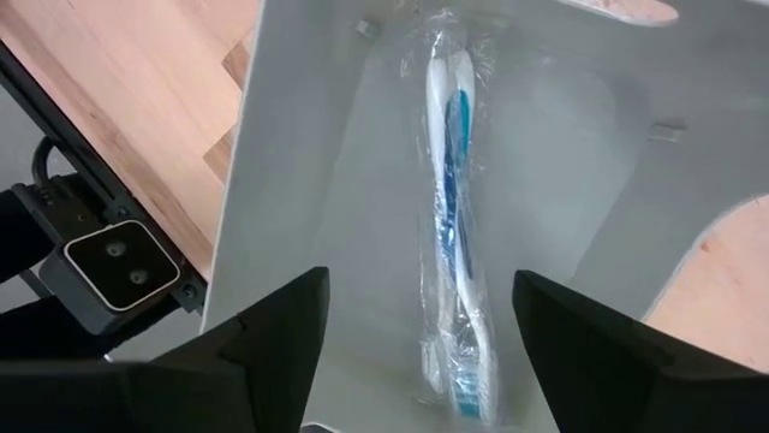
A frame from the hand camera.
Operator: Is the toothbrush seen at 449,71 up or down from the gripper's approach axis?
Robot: up
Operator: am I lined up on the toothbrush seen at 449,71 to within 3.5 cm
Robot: no
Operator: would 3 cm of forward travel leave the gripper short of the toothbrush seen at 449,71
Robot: yes
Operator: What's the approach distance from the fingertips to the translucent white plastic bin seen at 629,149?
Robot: roughly 6.5 cm
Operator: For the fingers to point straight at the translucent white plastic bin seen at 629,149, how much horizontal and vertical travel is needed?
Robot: 9.0 cm to the right, 2.6 cm up
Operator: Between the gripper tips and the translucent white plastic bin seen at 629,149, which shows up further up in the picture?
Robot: the translucent white plastic bin seen at 629,149
